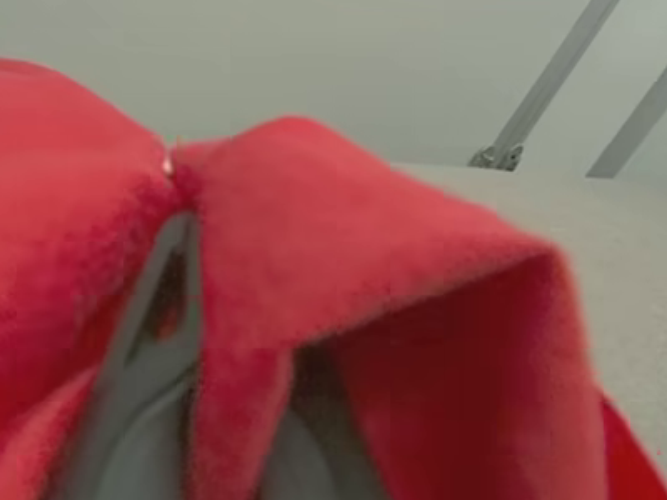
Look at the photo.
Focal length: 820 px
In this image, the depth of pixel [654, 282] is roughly 54.0 centimeters.
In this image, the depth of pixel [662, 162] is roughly 116.4 centimeters.
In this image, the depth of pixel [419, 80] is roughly 99.4 centimeters.
